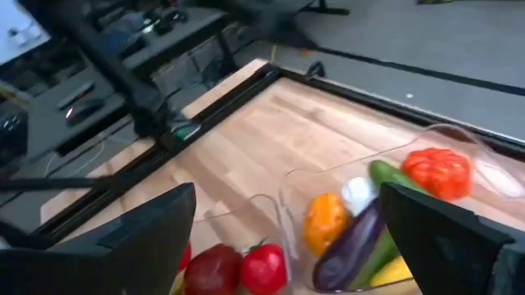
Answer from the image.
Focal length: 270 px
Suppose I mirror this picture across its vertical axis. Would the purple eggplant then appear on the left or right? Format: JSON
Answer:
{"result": "left"}
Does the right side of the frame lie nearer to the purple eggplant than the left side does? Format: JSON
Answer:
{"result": "yes"}
